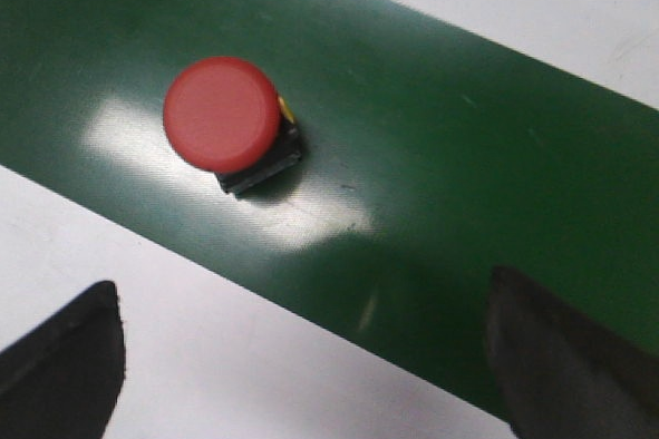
Vertical offset of the red button w.r.t. gripper axis, gripper frame. Measure in centimeters. up by 2.8 cm
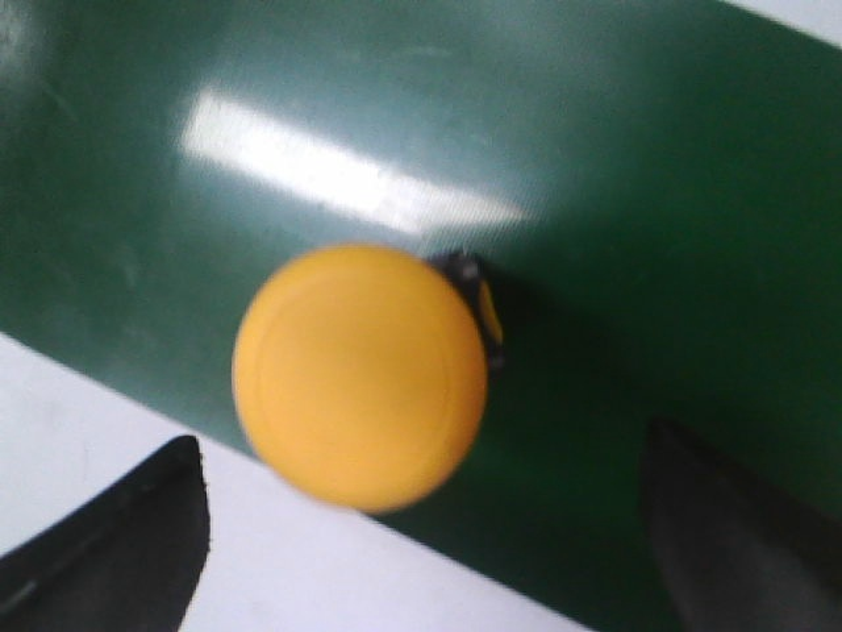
Vertical offset of the yellow button w.r.t. gripper axis, gripper frame. Measure in centimeters. up by 2.5 cm
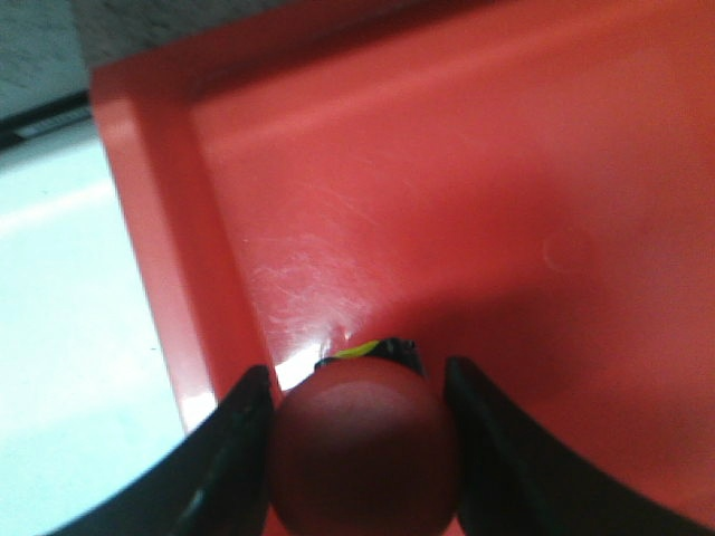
Vertical offset of the red tray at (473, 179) w.r.t. gripper axis, gripper frame. Measure in centimeters. up by 2.5 cm
